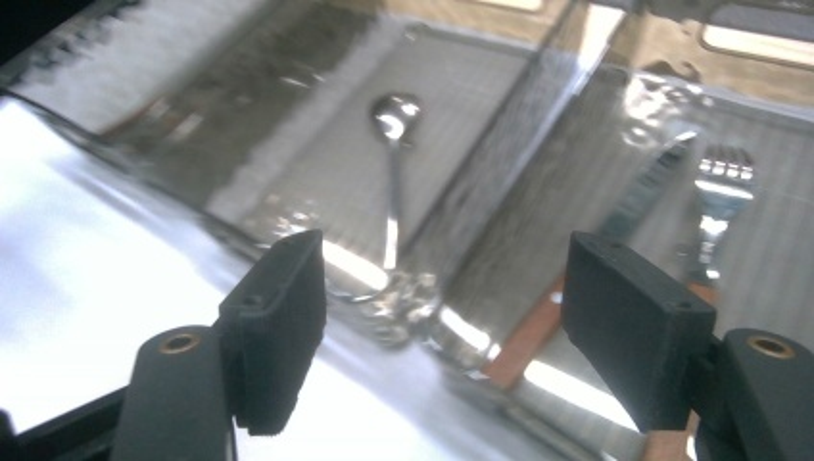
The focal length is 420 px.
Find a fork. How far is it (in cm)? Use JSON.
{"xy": [724, 179], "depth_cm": 24.7}
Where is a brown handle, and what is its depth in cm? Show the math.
Position in the image: (538, 327)
Opposite edges: (522, 323), (545, 342)
Apparent span = √((545 - 522)² + (342 - 323)²) = 30 px
True span ≈ 1.5 cm
Depth = focal length × true span / apparent span = 420 × 1.5 / 30 = 21.0 cm
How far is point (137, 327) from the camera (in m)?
0.260
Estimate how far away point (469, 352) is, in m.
0.219
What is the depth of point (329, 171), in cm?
29.9
